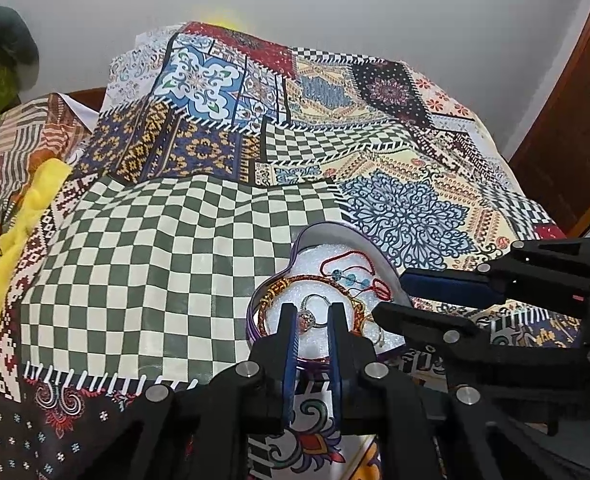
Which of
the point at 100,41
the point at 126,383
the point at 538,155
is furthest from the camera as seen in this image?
the point at 538,155

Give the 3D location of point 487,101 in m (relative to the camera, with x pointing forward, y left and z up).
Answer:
(1.430, -1.195, 0.880)

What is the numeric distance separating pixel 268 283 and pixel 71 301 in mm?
137

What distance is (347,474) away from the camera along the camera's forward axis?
0.121 m

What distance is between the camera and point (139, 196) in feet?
0.737

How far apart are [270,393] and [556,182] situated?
2.103 meters

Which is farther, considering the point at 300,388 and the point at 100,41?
the point at 100,41

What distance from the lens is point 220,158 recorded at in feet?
1.005

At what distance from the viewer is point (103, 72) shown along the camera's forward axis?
0.977 meters

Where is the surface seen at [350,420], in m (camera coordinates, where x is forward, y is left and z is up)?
(0.064, -0.013, -0.046)

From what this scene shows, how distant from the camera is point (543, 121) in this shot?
4.480 feet

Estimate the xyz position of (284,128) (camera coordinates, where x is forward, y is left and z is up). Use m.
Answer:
(0.408, 0.017, 0.161)

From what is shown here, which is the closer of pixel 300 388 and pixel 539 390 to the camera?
pixel 539 390

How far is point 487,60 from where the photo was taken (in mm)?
1194

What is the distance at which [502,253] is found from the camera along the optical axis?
212mm

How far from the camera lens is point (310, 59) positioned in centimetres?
61.7

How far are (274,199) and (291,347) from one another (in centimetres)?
17.4

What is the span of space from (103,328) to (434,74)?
5.584 ft

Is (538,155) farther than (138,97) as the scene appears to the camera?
Yes

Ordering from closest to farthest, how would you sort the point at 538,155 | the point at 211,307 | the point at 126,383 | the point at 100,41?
the point at 126,383 < the point at 211,307 < the point at 100,41 < the point at 538,155

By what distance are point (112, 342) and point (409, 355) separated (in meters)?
0.192

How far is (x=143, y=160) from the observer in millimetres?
274
